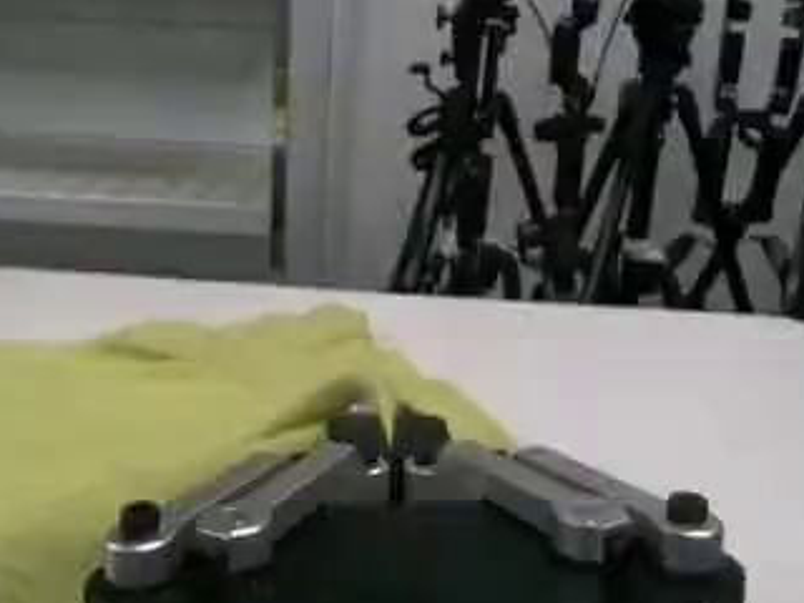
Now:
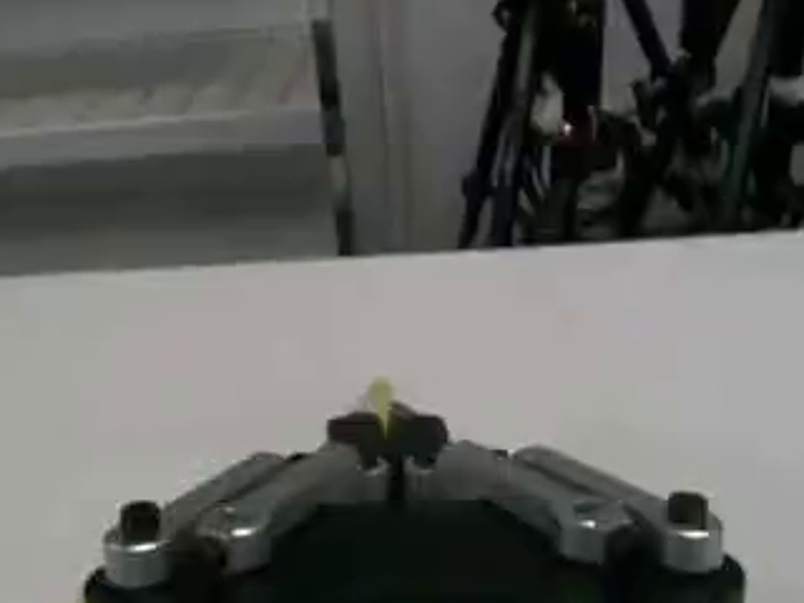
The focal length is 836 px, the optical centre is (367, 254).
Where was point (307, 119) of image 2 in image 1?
[260, 217]
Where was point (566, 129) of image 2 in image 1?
[458, 253]
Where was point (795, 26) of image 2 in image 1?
[643, 201]
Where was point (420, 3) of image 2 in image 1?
[364, 145]
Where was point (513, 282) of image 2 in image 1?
[368, 311]
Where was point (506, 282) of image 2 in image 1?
[363, 310]
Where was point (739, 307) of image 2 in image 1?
[495, 335]
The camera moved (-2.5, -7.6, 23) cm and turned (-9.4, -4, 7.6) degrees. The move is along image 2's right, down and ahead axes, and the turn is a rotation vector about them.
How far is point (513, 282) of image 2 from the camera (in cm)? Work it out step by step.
Same point in image 1: (368, 311)
Lens distortion: small
Corrected for the turn = (368, 311) rotated by (9.4, 4, -7.6) degrees = (425, 169)
Disparity in y = 169 - 282 = -113 px
Pixels from centre = 169 - 254 = -85 px
Depth = (focal length * move down - pixels from centre * move ahead) / disparity = (836 * (-7.6) - (-85) * 23) / (-113) = (-6353.6 - (-1955)) / (-113) = -4398.6 / (-113) = 38.9 cm
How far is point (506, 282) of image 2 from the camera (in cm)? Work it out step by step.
Same point in image 1: (363, 310)
Lens distortion: small
Corrected for the turn = (363, 310) rotated by (9.4, 4, -7.6) degrees = (420, 169)
Disparity in y = 169 - 282 = -113 px
Pixels from centre = 169 - 254 = -85 px
Depth = (focal length * move down - pixels from centre * move ahead) / disparity = (836 * (-7.6) - (-85) * 23) / (-113) = (-6353.6 - (-1955)) / (-113) = -4398.6 / (-113) = 38.9 cm
